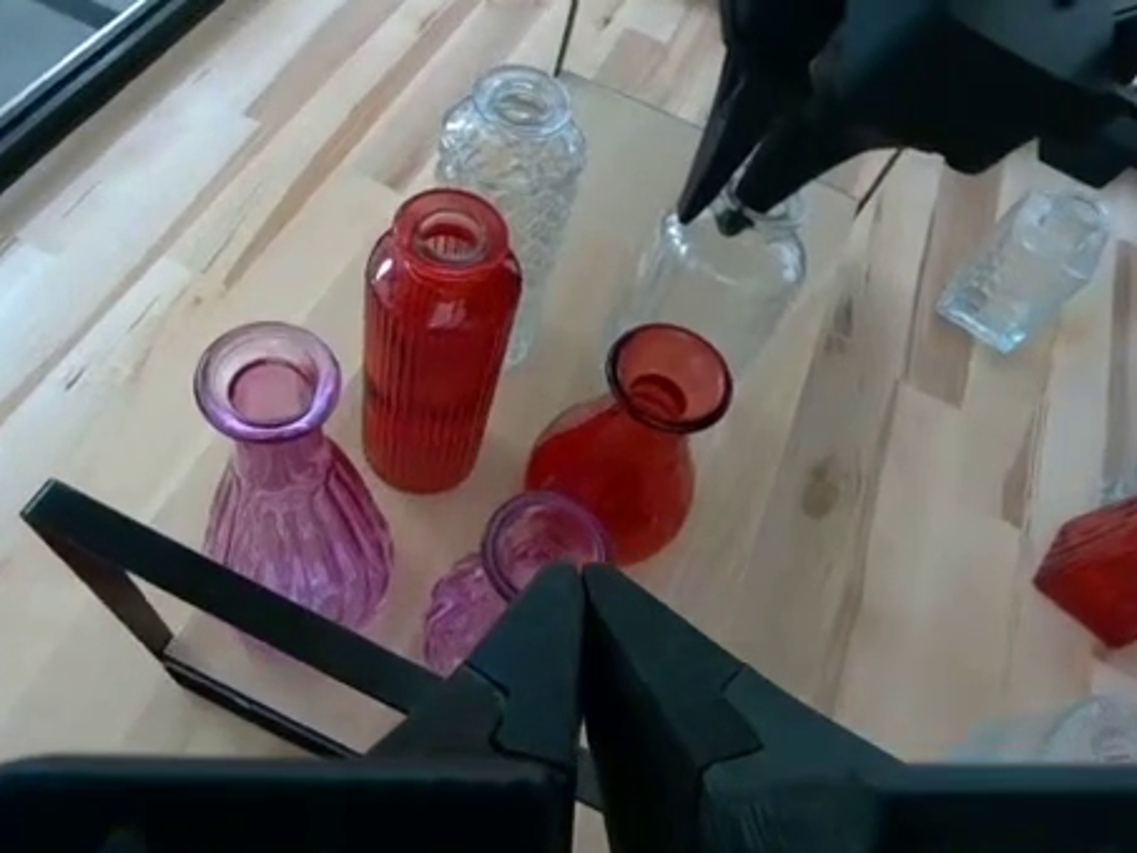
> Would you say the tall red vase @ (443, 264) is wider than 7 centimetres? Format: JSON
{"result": false}
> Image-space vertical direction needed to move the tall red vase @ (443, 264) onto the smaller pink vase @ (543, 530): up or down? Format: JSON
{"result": "down"}
